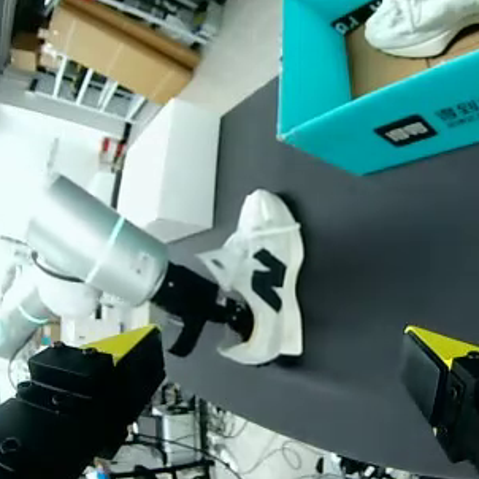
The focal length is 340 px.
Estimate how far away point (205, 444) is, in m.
1.81
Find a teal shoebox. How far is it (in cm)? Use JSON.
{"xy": [463, 89], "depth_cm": 25.7}
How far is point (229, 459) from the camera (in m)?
1.66
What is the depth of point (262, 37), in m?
2.35
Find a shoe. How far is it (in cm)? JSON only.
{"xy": [259, 260], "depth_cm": 49.9}
